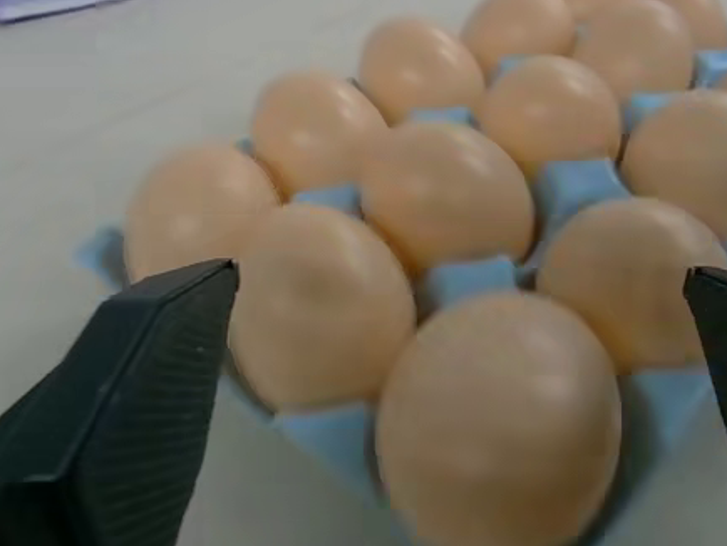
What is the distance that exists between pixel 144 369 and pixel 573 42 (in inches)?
8.25

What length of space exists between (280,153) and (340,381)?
83 millimetres

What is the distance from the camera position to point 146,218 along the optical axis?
0.168 m

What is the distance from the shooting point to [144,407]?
0.070 meters

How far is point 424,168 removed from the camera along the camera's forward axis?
150mm

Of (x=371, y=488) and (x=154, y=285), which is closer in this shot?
(x=154, y=285)

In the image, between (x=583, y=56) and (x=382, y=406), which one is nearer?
(x=382, y=406)

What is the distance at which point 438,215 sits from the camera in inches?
5.82

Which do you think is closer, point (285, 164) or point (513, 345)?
point (513, 345)

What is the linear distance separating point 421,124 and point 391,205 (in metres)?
0.024

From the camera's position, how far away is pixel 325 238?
135mm

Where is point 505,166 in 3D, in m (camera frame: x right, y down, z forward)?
(0.034, -0.026, 0.156)

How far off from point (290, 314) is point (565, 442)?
58 mm

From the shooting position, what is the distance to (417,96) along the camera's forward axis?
203mm

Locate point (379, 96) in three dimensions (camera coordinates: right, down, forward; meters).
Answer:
(0.005, -0.056, 0.208)

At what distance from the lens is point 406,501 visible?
0.104 metres

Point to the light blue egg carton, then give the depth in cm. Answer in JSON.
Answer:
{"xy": [577, 190], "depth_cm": 16.2}

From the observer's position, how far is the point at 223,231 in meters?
0.158
